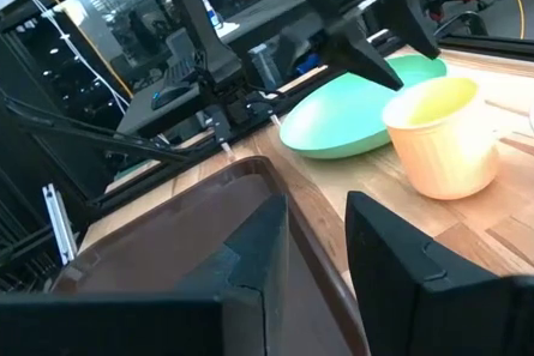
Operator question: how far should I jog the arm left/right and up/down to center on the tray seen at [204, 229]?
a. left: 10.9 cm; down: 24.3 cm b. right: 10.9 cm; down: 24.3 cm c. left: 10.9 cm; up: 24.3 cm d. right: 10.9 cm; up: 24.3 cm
a
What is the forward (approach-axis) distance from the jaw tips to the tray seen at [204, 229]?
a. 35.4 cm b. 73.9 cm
a
